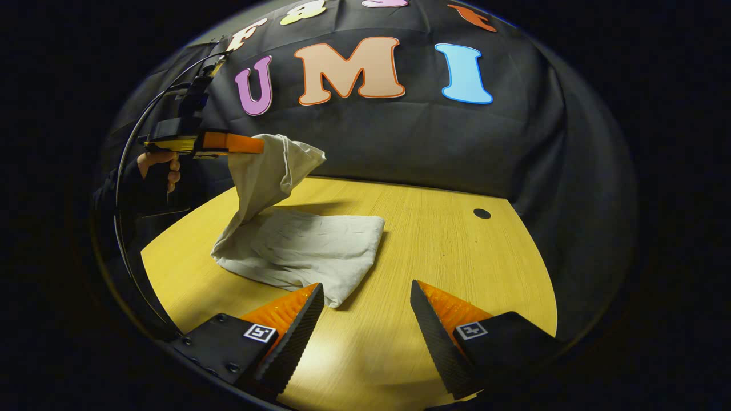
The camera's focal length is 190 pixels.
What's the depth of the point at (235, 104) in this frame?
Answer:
roughly 52.0cm
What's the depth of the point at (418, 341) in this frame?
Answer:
roughly 18.5cm
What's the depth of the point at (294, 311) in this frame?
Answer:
roughly 9.5cm
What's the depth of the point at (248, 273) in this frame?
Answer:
roughly 28.5cm
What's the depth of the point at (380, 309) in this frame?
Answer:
roughly 24.2cm
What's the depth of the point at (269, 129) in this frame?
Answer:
roughly 59.8cm
